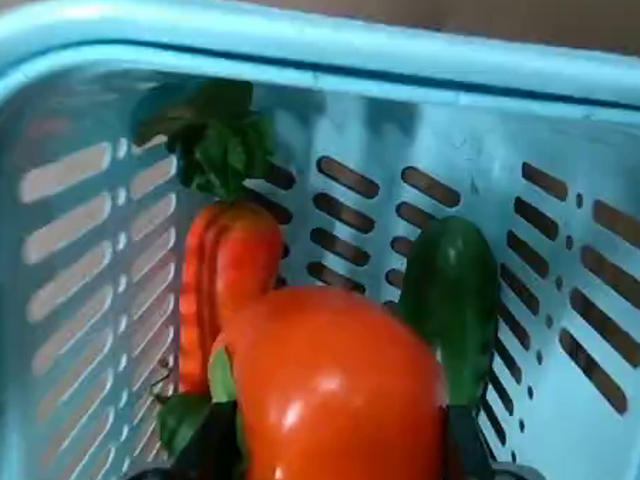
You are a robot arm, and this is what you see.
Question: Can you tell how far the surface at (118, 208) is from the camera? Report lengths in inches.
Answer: 7.6 inches.

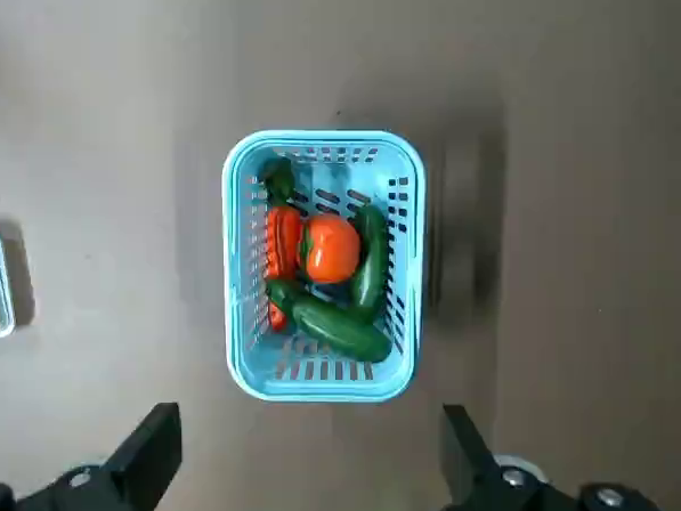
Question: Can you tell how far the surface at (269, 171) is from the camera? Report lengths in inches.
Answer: 20.9 inches.

